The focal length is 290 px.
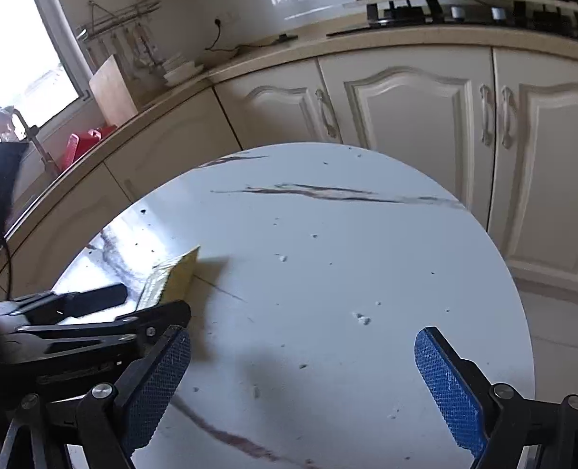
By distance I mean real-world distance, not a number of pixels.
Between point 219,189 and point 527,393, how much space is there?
324mm

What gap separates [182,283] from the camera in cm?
21.2

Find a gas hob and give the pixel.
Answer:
(436,10)

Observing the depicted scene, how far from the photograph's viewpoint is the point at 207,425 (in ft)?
0.426

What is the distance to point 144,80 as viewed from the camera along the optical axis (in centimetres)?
104.7

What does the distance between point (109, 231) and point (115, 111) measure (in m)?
0.638

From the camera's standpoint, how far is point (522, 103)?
1.243 feet

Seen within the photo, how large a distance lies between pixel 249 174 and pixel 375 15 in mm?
687

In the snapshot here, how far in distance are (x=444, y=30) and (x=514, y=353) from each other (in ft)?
1.753

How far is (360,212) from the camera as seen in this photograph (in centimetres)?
21.2

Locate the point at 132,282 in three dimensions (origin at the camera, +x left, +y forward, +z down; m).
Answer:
(0.153, 0.254, 0.045)

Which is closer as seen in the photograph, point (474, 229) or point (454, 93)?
point (474, 229)

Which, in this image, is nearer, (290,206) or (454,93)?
(290,206)

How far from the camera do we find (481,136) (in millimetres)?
484

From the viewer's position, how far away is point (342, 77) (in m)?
0.578

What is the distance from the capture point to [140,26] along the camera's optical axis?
37.10 inches

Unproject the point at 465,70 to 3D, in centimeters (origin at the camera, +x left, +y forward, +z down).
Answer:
(-32.1, 41.3, -31.2)
